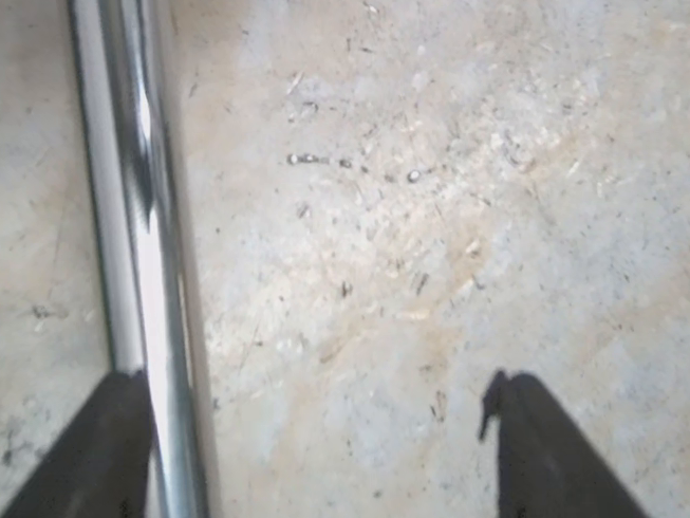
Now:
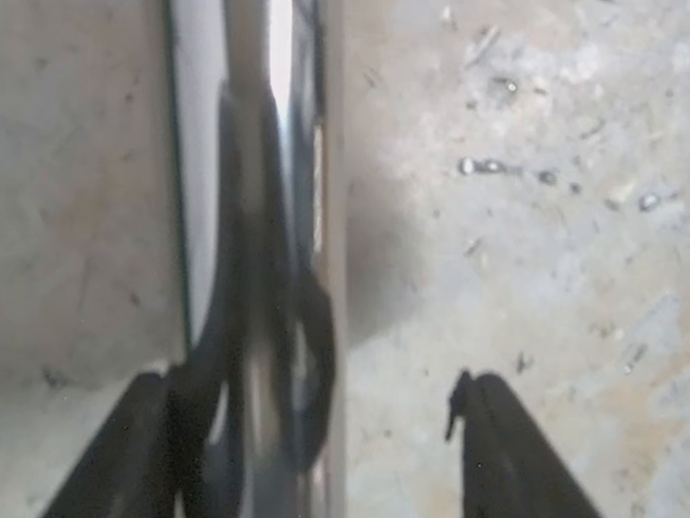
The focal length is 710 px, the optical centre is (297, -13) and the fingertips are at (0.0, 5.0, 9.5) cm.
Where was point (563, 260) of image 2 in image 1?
[363, 217]
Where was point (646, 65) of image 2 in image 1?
[398, 89]
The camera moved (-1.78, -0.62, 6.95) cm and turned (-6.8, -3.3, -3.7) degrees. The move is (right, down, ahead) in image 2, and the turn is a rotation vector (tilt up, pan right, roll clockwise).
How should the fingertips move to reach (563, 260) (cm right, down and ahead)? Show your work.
In image 1: (363, 217)
Lens distortion: small
Corrected for the turn = (363, 217) rotated by (6.8, 3.3, 3.7) degrees = (390, 133)
Shift in x = 390 - 563 = -173 px
Pixels from centre = 390 - 297 = 93 px
Depth = (focal length * move right - pixels from centre * move ahead) / shift = (710 * (-1.78) - 93 * 6.95) / (-173) = (-1263.8 - 646.35) / (-173) = -1910.15 / (-173) = 11.0 cm
Right of the camera ~ 4.1 cm
Down from the camera ~ 3.9 cm
Offset = (right, down, depth) - fingertips = (4.1, 3.9, 11.0) - (0.0, 5.0, 9.5) = (4.1, -1.1, 1.5) cm
Would closing now pinch that exact spot? no
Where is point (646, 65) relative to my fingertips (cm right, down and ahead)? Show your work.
In image 1: (398, 89)
Lens distortion: small
Corrected for the turn = (398, 89) rotated by (6.8, 3.3, 3.7) degrees = (435, 12)
Shift in x = 435 - 646 = -211 px
Pixels from centre = 435 - 297 = 138 px
Depth = (focal length * move right - pixels from centre * move ahead) / shift = (710 * (-1.78) - 138 * 6.95) / (-211) = (-1263.8 - 959.1) / (-211) = -2222.9 / (-211) = 10.5 cm
Right of the camera ~ 5.1 cm
Down from the camera ~ 1.0 cm
Offset = (right, down, depth) - fingertips = (5.1, 1.0, 10.5) - (0.0, 5.0, 9.5) = (5.1, -4.0, 1.0) cm
Would closing now pinch that exact spot? no
